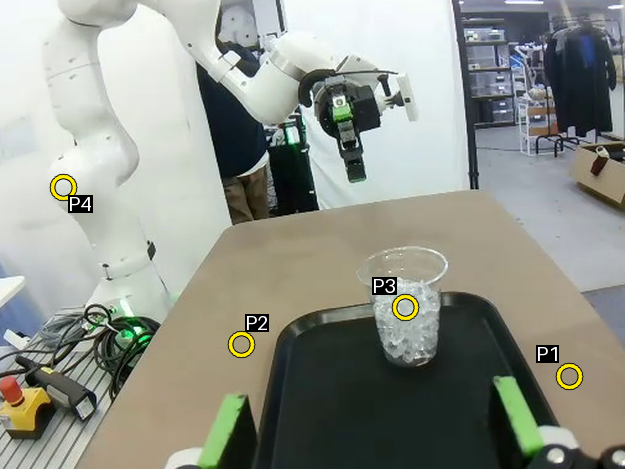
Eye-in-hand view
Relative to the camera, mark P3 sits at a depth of 17 inches.
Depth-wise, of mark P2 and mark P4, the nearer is mark P2.
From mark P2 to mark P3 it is 9 inches.
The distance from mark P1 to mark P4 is 30 inches.
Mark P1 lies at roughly 14 inches from the camera.
